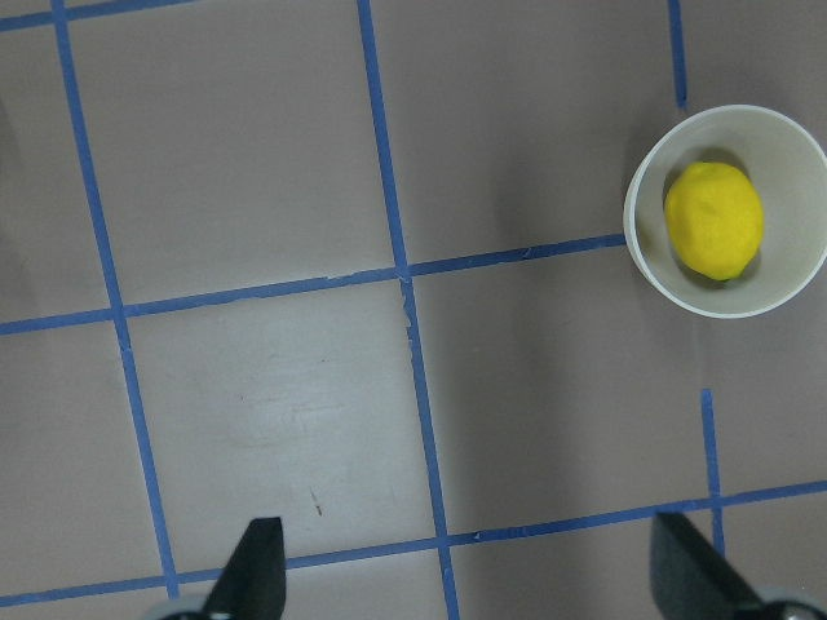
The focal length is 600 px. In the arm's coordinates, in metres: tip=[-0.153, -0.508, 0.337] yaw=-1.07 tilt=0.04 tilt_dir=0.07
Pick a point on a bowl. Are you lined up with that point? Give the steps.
Bowl: at (753, 138)
Going straight down, the gripper lands at: (427, 350)
Gap right in the picture ≈ 0.249 m
Gap up in the picture ≈ 0.163 m
Picture right, in the arm's axes = (cos(yaw), sin(yaw)) = (cos(-1.07), sin(-1.07)) = (0.480, -0.877)
Picture up, in the arm's axes = (-sin(yaw), cos(yaw)) = (0.877, 0.480)
Move = gap right × picture right + gap up × picture up = 0.249 × (0.480, -0.877) + 0.163 × (0.877, 0.480) = (0.262, -0.140) m
New position = tip + move = (-0.153, -0.508) + (0.262, -0.140) = (0.109, -0.648) m
Distance to move = √(0.262² + (-0.140)²) = 0.297 m
Lined up (within 0.02 m)? 0.297 ≥ 0.02, so no
